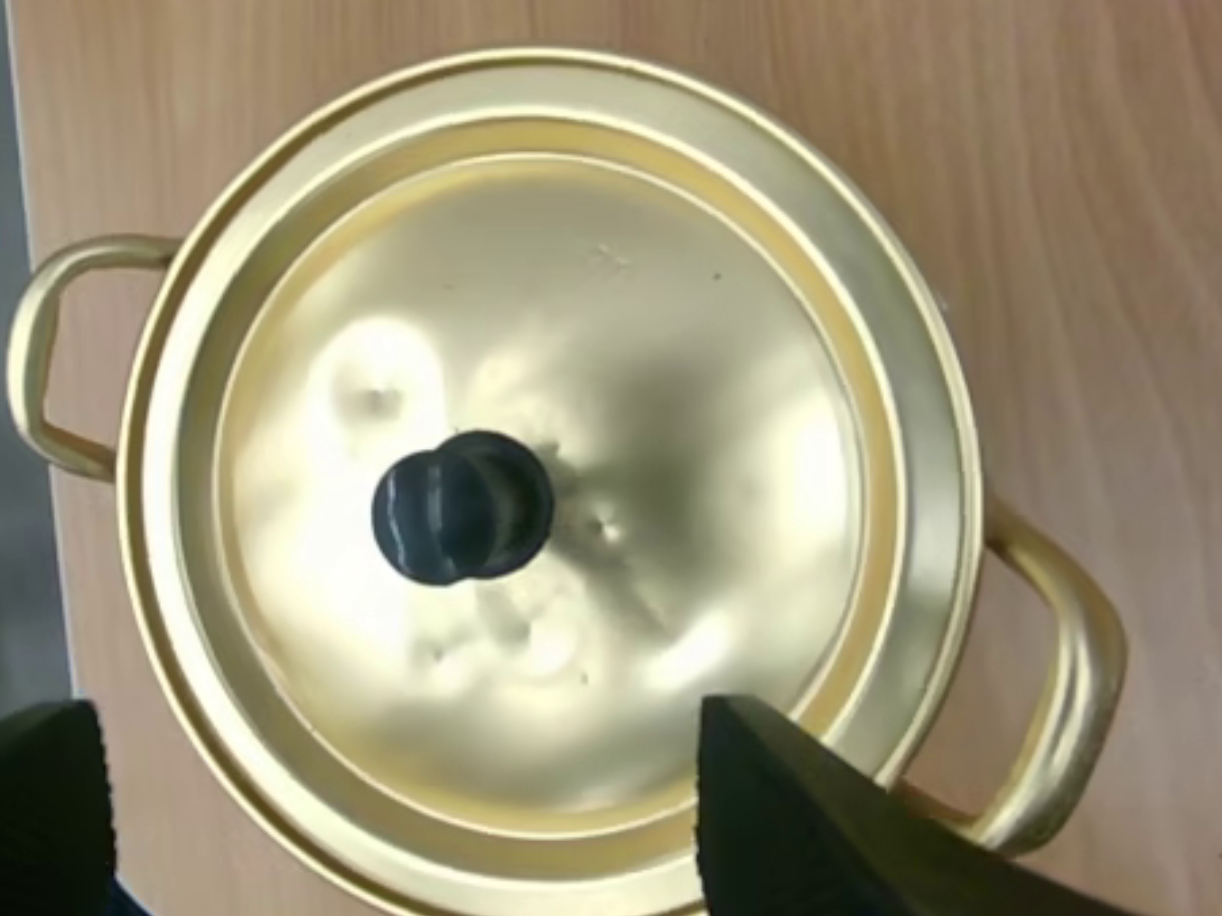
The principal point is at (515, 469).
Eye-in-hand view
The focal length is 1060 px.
### The camera defines the axes x forward, y left, z up. What's the position of the black knob relative to it in millimetres?
[168, 8, -7]

### With axes x forward, y left, z up, give the vector in millimetres that goes from the camera to the pot handle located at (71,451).
[218, 92, 4]

